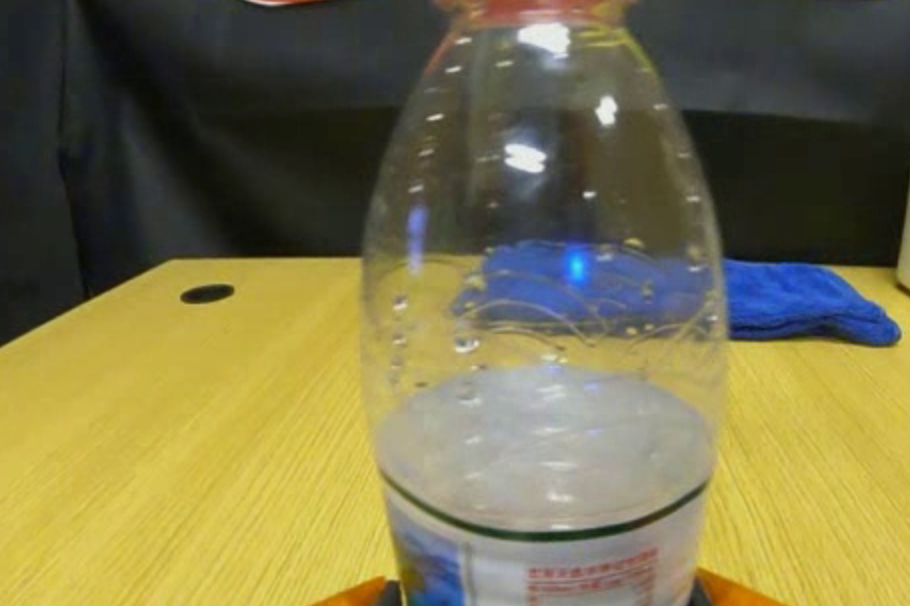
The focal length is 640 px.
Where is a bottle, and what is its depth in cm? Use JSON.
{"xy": [547, 315], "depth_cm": 8.3}
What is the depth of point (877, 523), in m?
0.236
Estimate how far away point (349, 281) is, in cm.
58.0
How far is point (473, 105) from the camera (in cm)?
8.1
